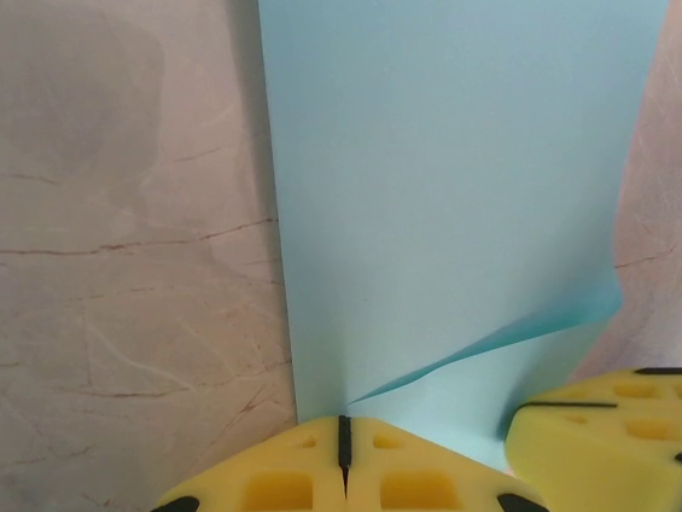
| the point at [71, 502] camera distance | 7 cm. |
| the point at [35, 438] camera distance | 7 cm. |
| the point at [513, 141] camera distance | 10 cm. |
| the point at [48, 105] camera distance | 6 cm. |
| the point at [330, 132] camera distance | 8 cm. |
